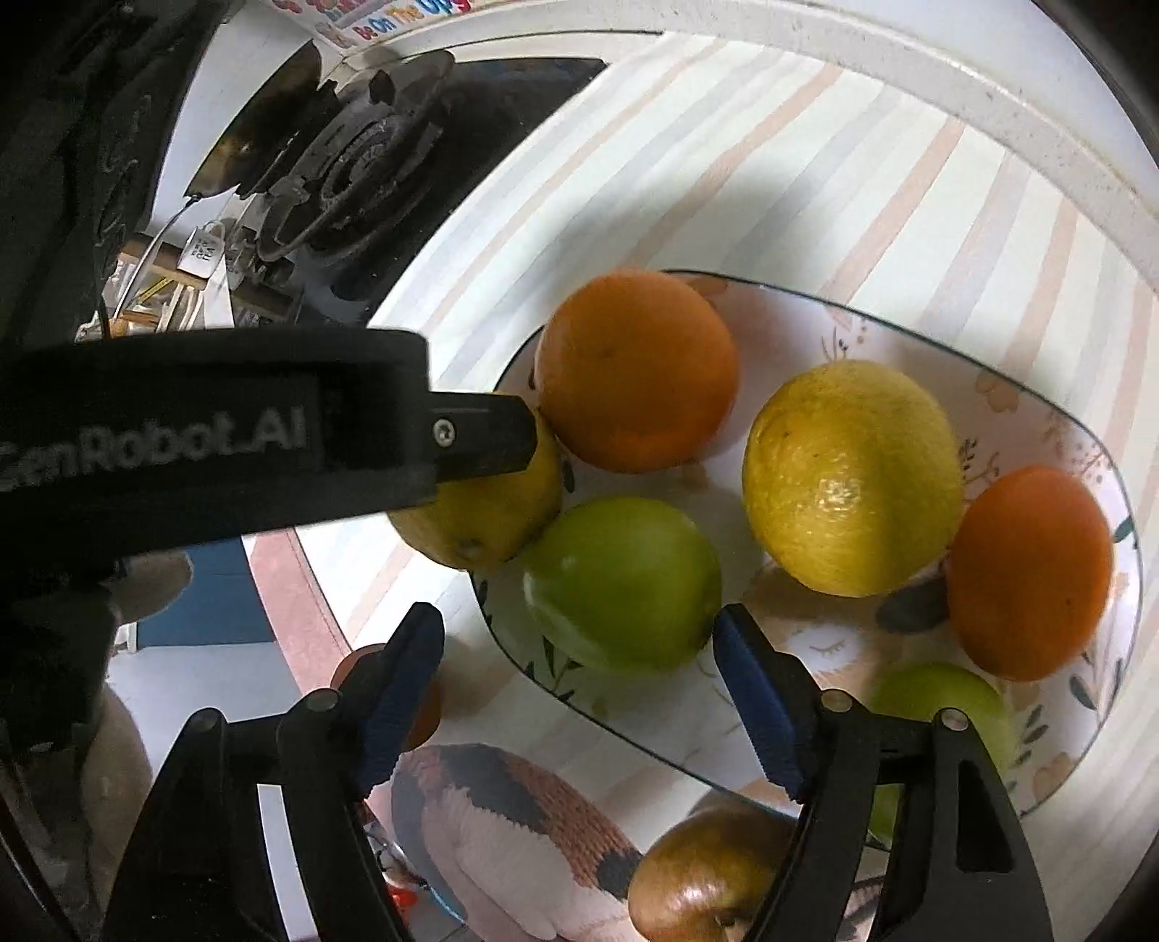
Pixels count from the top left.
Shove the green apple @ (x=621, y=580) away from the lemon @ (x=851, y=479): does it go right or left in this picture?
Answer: left
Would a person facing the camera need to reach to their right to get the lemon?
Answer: no
